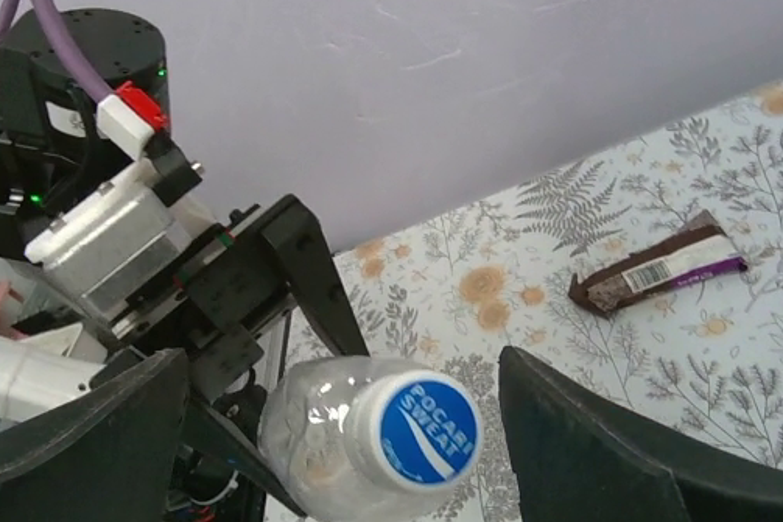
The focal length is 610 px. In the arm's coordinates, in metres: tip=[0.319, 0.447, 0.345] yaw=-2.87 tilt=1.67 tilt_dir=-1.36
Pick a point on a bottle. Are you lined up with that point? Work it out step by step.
Bottle: pixel (369, 440)
Spot straight below the gripper: (389, 412)
Offset right in the image ≈ -0.007 m
Offset up in the image ≈ -0.005 m
Image right, in the arm's axes = (cos(yaw), sin(yaw)) = (cos(-2.87), sin(-2.87)) = (-0.963, -0.268)
Image up, in the arm's axes = (-sin(yaw), cos(yaw)) = (0.268, -0.963)
Move = offset right × image right + offset up × image up = -0.007 × (-0.963, -0.268) + (-0.005) × (0.268, -0.963) = (0.005, 0.007) m
New position = tip + move = (0.319, 0.447) + (0.005, 0.007) = (0.324, 0.454) m
Distance to move = √(0.005² + 0.007²) = 0.009 m
Lined up (within 0.02 m)? 0.009 < 0.02, so yes
